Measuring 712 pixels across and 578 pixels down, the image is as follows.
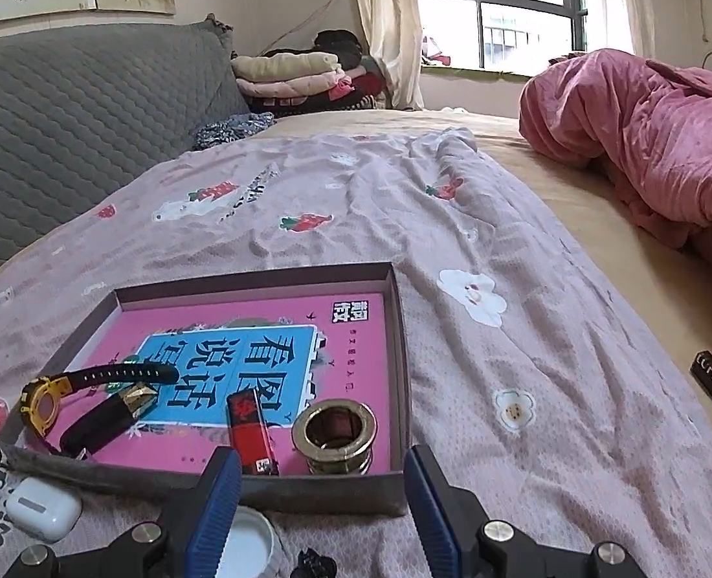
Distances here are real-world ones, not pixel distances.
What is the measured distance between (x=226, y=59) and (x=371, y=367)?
1.891 m

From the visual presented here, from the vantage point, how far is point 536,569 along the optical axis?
0.186ft

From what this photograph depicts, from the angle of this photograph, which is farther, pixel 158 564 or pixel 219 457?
pixel 219 457

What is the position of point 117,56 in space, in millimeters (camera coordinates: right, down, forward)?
(-721, -783, 941)

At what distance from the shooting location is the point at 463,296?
0.364 metres

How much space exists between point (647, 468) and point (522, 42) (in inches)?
145.89

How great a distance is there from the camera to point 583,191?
68.7 cm

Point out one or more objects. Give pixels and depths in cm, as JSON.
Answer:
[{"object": "white cap", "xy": [243, 551], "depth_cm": 17.0}, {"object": "small black clip", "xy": [320, 573], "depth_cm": 14.7}]

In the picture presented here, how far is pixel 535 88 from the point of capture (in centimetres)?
83.4

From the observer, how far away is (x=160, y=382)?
11.04 inches

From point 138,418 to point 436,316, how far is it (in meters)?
0.257

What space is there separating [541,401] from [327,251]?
301 mm

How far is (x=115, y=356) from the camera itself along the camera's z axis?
0.321 meters

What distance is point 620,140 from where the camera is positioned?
0.593 metres

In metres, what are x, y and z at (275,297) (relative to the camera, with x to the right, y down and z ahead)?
(-0.078, 0.007, 0.380)

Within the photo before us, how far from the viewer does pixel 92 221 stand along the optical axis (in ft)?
2.187

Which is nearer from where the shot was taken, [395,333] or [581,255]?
[395,333]
